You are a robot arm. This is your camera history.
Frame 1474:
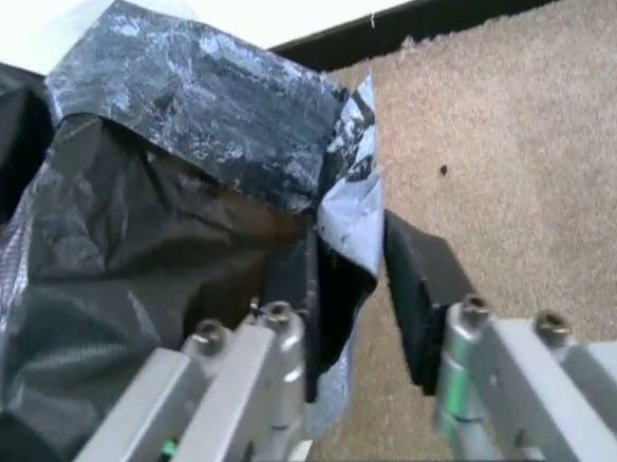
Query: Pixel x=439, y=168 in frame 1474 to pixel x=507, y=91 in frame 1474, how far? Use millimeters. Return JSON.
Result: {"value_mm": 116}
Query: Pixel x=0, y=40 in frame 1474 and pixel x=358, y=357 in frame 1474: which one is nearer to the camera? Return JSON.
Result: {"value": "pixel x=358, y=357 in frame 1474"}
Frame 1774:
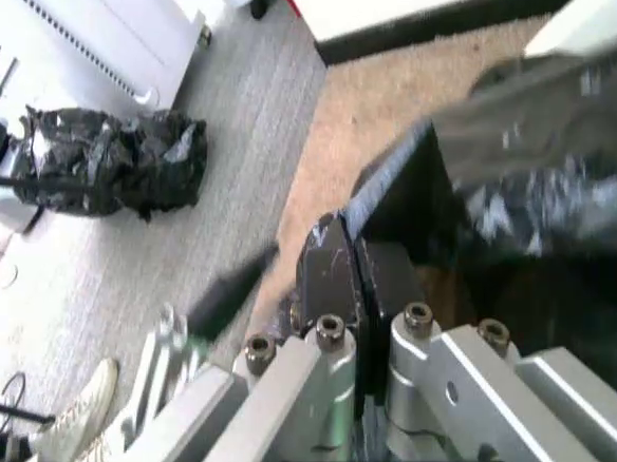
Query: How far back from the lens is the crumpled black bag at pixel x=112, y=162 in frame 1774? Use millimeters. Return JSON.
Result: {"value_mm": 851}
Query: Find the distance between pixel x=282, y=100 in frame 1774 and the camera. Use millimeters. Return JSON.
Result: {"value_mm": 863}
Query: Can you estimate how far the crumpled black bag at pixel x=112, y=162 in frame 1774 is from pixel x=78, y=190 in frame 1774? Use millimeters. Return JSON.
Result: {"value_mm": 138}
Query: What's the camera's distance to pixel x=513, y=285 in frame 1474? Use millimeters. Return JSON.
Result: {"value_mm": 338}
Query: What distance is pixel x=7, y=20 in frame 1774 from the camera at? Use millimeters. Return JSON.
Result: {"value_mm": 871}
